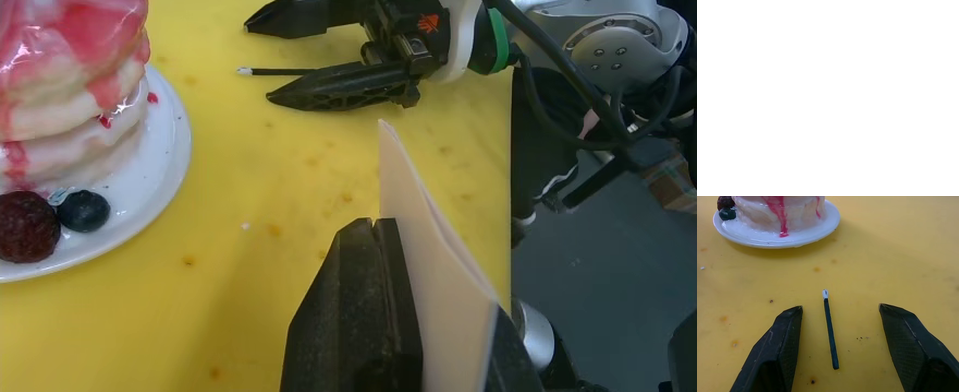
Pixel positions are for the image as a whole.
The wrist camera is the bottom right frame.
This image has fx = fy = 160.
distance camera to the point at x=744, y=211:
131 millimeters
farther item, the point at x=763, y=358 vs the point at x=711, y=296:
the point at x=711, y=296
measured depth of the single match near x=831, y=332:
97 millimeters
greater camera distance (the point at x=759, y=238, the point at x=729, y=319):
the point at x=759, y=238
range the single match near x=831, y=332 to the point at x=711, y=296:
85 millimeters
est. distance the point at x=739, y=316 to the point at x=744, y=211:
89 millimeters
